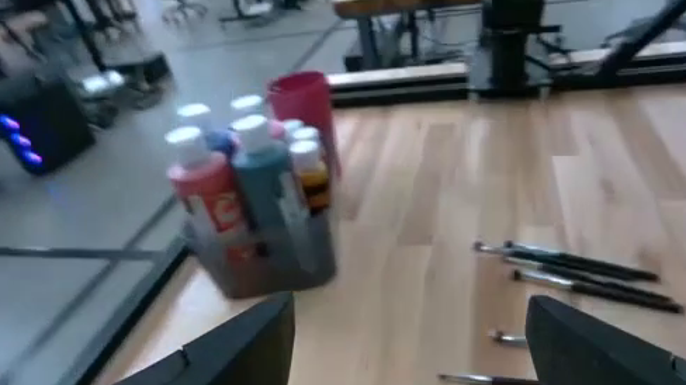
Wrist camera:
The dark handle at 582,288 sits 32.6cm from the gripper's fingertips.
